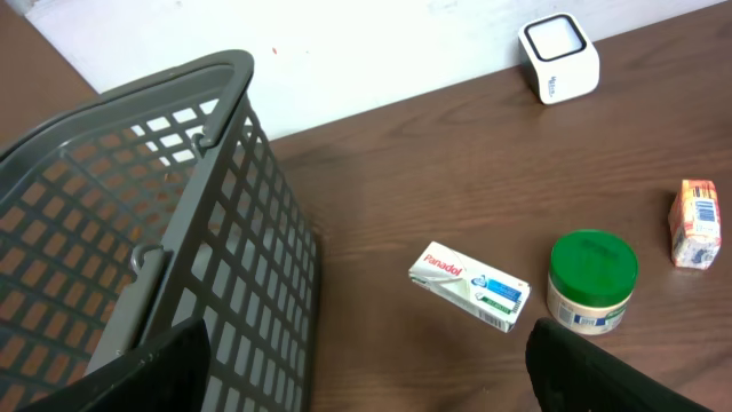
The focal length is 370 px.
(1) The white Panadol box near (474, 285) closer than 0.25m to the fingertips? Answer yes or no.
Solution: No
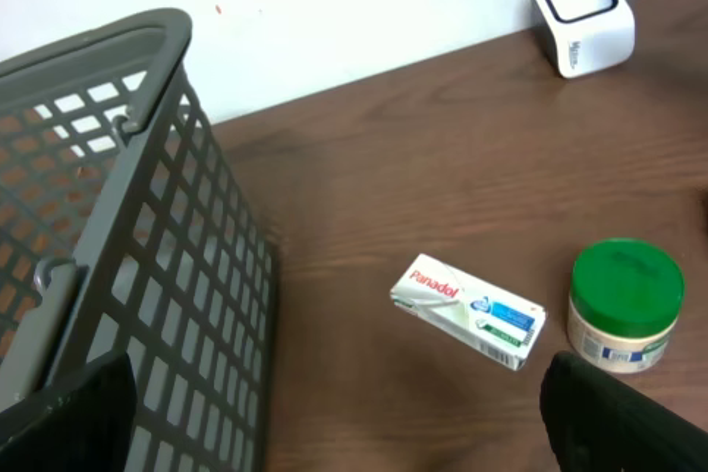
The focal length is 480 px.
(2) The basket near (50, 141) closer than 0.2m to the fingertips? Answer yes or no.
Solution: No
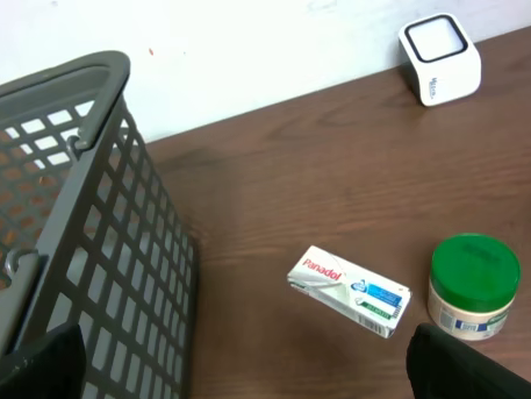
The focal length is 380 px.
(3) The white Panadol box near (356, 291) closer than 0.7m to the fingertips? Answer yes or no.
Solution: Yes
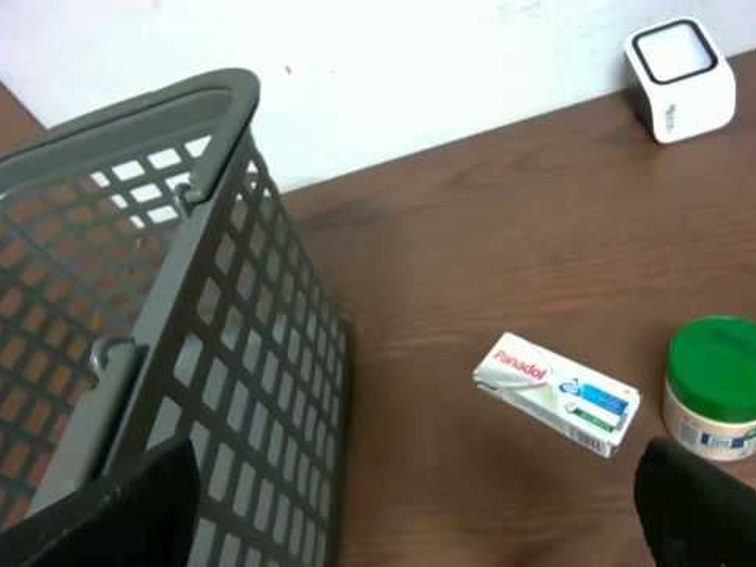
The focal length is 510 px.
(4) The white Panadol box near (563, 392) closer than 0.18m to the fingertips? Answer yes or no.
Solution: No
